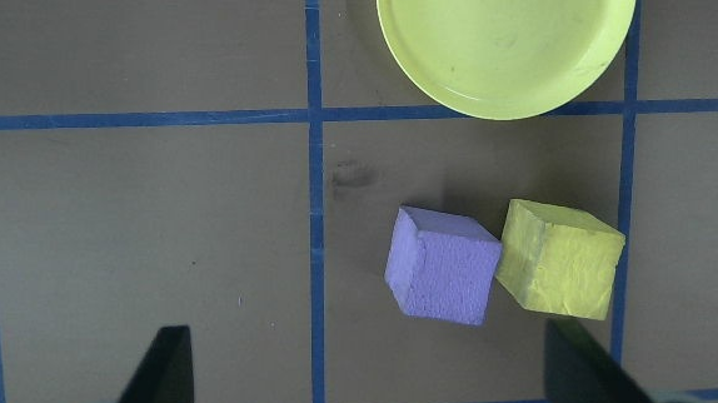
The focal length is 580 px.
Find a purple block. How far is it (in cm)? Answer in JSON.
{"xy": [444, 254], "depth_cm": 37.7}
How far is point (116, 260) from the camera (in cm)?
43.0
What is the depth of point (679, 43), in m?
0.432
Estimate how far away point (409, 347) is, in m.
0.452
